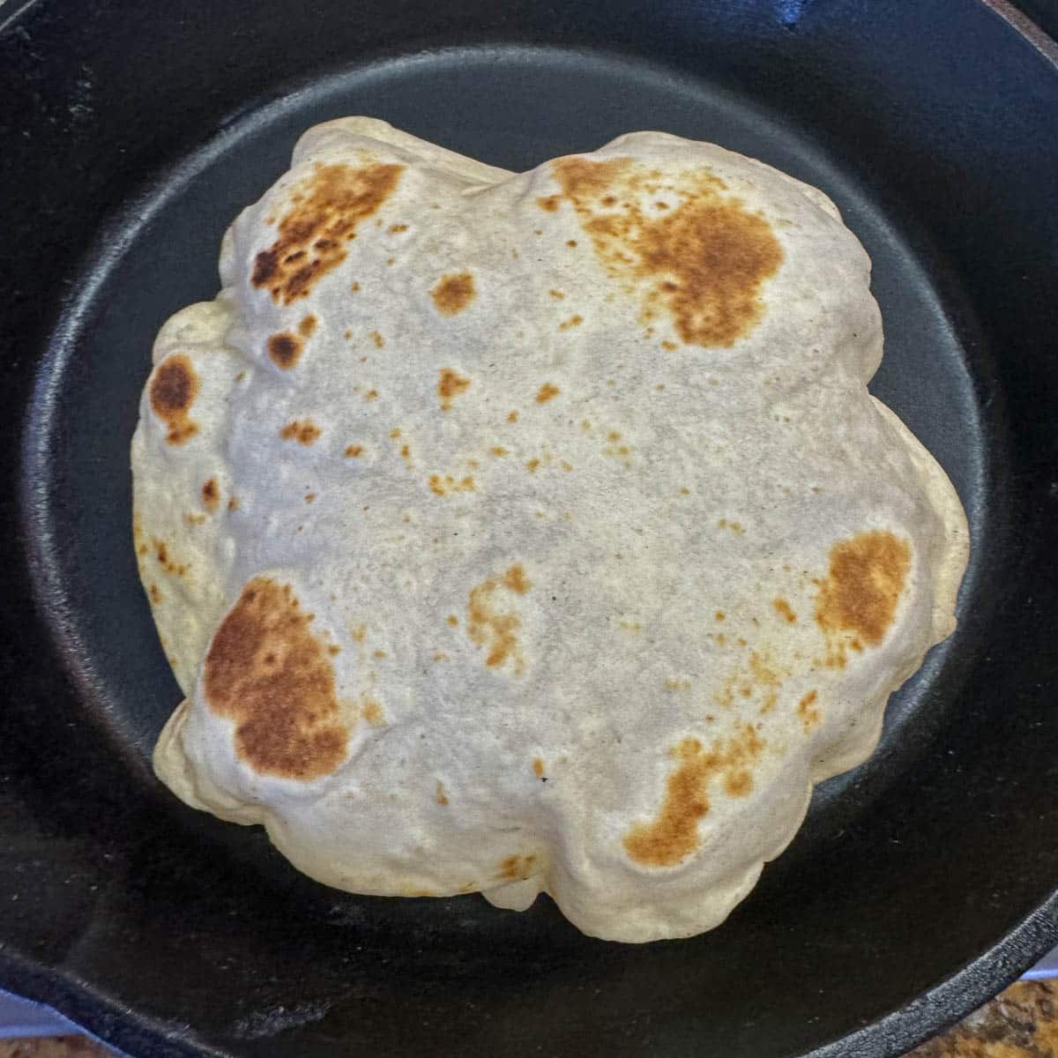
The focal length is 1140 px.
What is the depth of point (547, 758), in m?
0.25
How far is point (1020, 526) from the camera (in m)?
0.31
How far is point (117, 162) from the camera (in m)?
0.31
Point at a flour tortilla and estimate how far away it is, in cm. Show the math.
Location: (532, 524)
Endpoints: (145, 397), (920, 651)
Apparent span = √((920 − 145)² + (651 − 397)²) = 816 px
Real span ≈ 18.5 cm
Distance from the camera = focal length × real span ÷ apparent span = 1140 × 18.5 ÷ 816 = 25.8 cm
